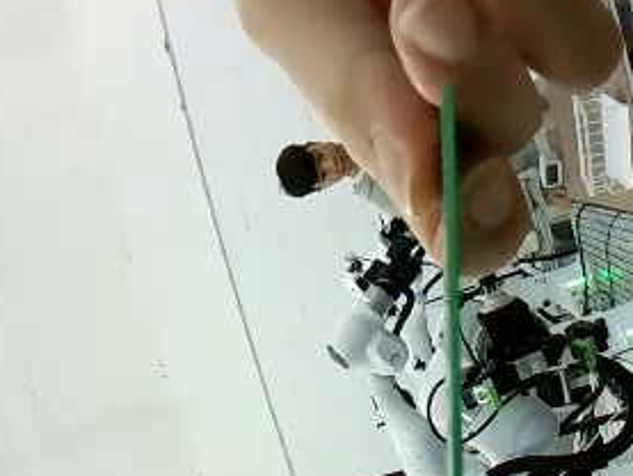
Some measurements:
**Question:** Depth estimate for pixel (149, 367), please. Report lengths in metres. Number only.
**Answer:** 5.108

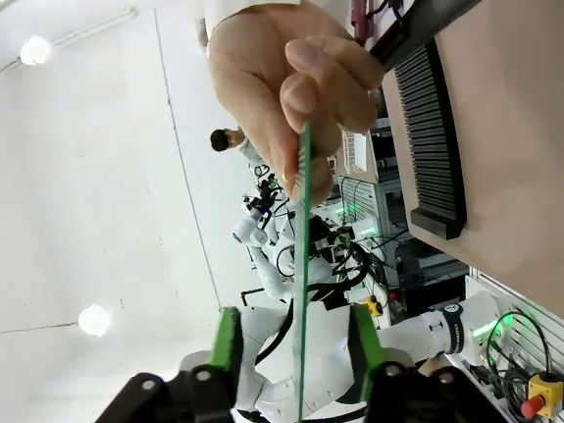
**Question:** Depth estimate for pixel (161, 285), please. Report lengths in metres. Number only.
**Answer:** 5.047

